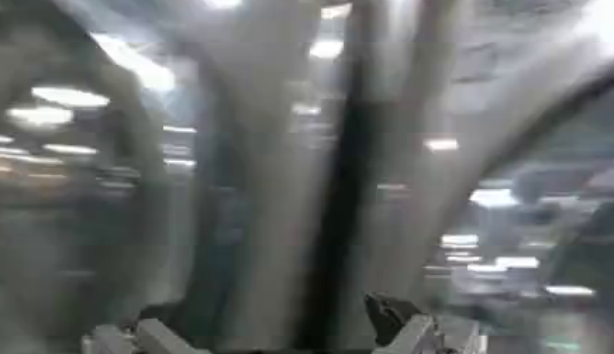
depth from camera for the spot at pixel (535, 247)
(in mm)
487 mm

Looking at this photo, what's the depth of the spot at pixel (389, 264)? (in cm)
51.1 cm

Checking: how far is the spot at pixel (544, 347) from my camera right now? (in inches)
19.0 in

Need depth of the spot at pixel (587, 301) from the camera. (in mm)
482 mm

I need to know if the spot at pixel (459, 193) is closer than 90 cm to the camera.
yep

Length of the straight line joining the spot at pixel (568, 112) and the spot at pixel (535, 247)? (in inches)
5.3 in

